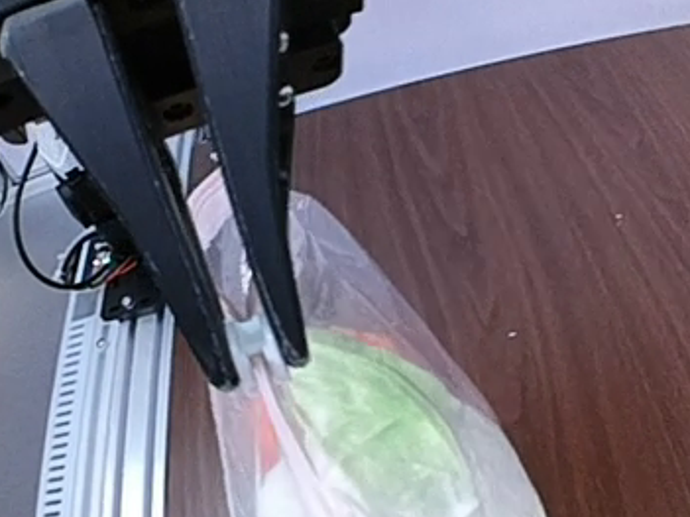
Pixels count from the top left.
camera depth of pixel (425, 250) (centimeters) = 57.8
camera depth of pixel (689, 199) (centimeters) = 53.9
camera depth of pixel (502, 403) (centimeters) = 46.4
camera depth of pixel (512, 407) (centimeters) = 46.0
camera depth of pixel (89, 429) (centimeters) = 54.4
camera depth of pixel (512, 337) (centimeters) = 49.8
